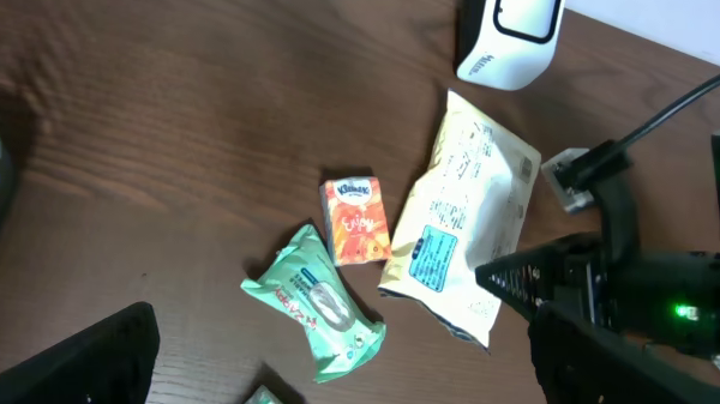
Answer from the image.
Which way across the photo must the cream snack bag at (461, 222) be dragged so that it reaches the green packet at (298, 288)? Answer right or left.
Left.
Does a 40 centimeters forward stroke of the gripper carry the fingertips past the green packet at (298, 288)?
Yes.
